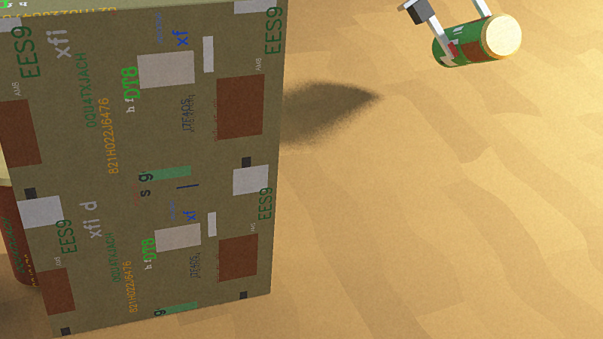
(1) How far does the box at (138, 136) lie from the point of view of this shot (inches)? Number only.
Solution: 18.4
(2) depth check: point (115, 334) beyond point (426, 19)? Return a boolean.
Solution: false
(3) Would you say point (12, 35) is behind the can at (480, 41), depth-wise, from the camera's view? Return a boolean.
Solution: false
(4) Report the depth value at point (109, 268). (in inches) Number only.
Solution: 21.3
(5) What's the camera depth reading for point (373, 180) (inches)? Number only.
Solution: 30.5
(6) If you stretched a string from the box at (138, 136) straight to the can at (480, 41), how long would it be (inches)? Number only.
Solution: 17.6
